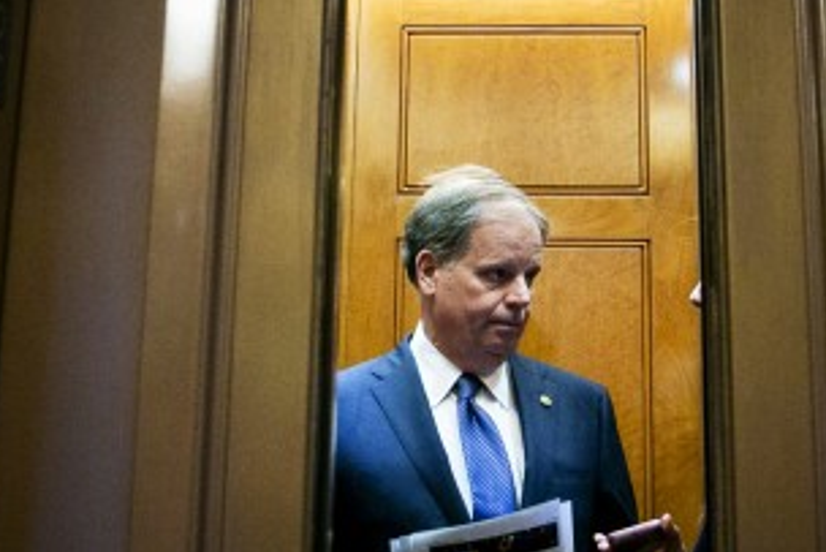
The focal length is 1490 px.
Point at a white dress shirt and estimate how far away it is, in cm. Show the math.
Location: (452, 422)
Opposite edges: (414, 327), (520, 496)
Size in pixels = sqrt((520 - 414)^2 + (496 - 327)^2) = 199 px
True size ≈ 25.9 cm
Distance = focal length * true size / size in pixels = 1490 * 25.9 / 199 = 193.9 cm
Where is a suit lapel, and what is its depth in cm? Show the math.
Location: (419, 430)
Opposite edges: (389, 360), (457, 520)
Size in pixels = sqrt((457 - 389)^2 + (520 - 360)^2) = 174 px
True size ≈ 21.4 cm
Distance = focal length * true size / size in pixels = 1490 * 21.4 / 174 = 183.3 cm
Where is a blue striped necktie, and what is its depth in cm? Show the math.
Location: (485, 458)
Opposite edges: (465, 376), (498, 515)
Size in pixels = sqrt((498 - 465)^2 + (515 - 376)^2) = 143 px
True size ≈ 18.0 cm
Distance = focal length * true size / size in pixels = 1490 * 18.0 / 143 = 187.6 cm
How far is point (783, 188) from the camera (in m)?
1.339
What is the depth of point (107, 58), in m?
1.370
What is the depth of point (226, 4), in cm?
138.2
